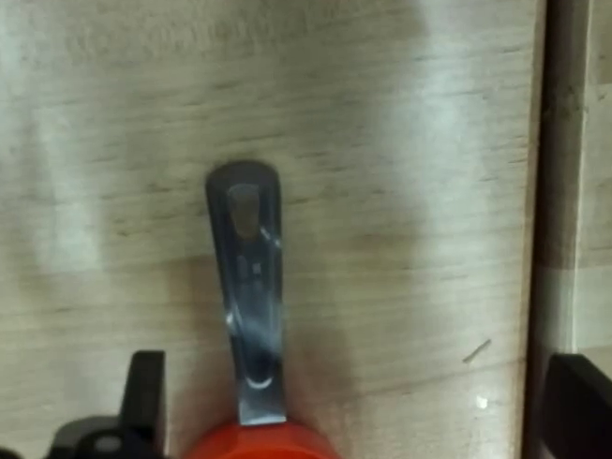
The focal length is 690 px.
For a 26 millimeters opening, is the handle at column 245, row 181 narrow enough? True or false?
True

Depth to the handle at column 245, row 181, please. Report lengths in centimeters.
Around 18.6 centimeters

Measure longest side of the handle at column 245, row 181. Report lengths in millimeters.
Around 71 millimeters

